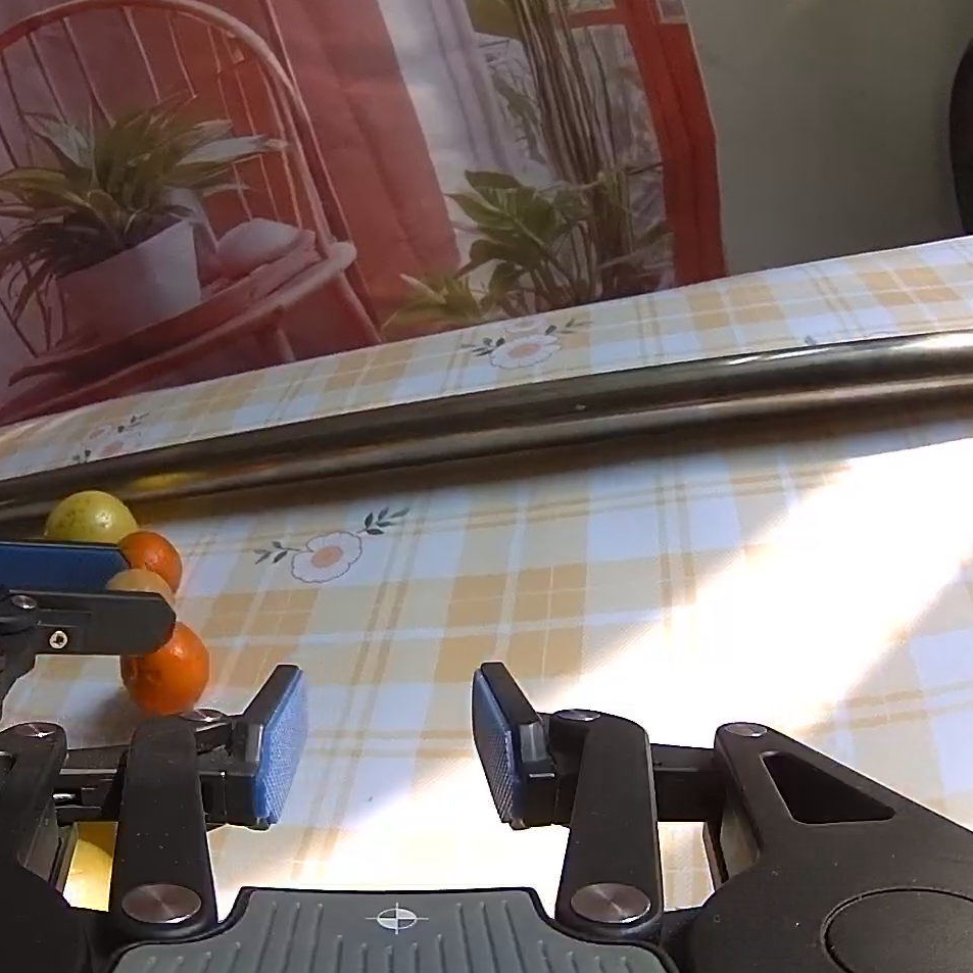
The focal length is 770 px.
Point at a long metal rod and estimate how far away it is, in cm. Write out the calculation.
Location: (606, 398)
Edges: (583, 374), (592, 442)
Apparent size = sqrt((592 - 583)^2 + (442 - 374)^2) = 69 px
Actual size: about 2.8 cm
Distance = focal length * actual size / apparent size = 770 * 2.8 / 69 = 31.2 cm
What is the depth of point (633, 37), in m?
0.730
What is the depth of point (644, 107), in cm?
77.8
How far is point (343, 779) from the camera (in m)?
0.228
